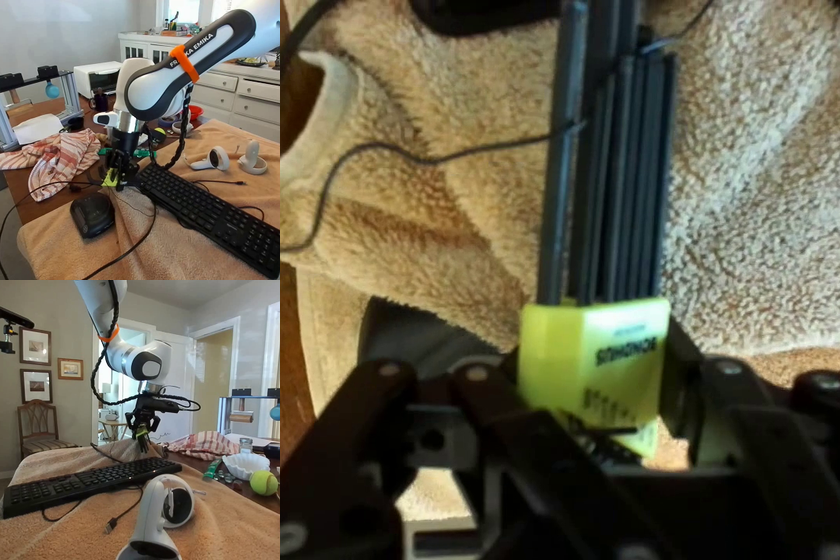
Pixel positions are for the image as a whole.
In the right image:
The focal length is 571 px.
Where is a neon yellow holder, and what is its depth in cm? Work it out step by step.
Position in the image: (593, 350)
Edge pixels: (593, 305), (593, 429)
Span in pixels = 429 - 305 = 124 px
Physical span ≈ 3.0 cm
Distance from the camera = focal length · physical span / span in pixels = 571 · 3.0 / 124 = 13.8 cm
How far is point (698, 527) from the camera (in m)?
0.084
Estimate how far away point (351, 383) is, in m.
0.119
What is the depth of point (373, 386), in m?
0.116
